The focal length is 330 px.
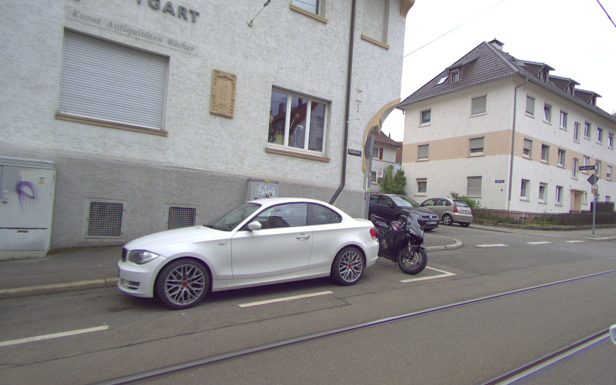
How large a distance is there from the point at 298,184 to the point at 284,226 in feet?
15.0

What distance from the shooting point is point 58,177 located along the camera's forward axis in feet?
21.7

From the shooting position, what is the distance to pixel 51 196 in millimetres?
6568

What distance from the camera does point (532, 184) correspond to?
24.6 m

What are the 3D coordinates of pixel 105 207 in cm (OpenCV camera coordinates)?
(-455, 33, 738)

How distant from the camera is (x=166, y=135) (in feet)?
25.4

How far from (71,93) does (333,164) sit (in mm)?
6750

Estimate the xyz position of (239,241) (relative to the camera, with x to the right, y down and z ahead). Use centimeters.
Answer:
(-95, 66, 461)

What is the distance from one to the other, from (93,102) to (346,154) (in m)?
6.82

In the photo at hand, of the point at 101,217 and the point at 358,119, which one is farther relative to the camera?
the point at 358,119

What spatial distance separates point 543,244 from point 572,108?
2302cm

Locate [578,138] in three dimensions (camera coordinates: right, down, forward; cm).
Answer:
(2299, -441, 2845)

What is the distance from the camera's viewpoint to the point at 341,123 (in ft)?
33.9

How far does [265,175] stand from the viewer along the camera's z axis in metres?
9.03

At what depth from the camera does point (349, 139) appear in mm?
10566

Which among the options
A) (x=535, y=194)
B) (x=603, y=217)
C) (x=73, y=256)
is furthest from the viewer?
(x=535, y=194)

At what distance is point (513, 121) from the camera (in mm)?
23061

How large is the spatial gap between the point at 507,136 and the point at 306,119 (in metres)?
18.7

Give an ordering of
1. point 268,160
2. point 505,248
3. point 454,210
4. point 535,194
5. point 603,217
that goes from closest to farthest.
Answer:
point 268,160, point 505,248, point 454,210, point 603,217, point 535,194

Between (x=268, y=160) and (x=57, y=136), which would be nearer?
(x=57, y=136)

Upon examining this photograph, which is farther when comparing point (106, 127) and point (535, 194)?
point (535, 194)

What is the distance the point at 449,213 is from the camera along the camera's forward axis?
1793cm

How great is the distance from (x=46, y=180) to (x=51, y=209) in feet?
2.52
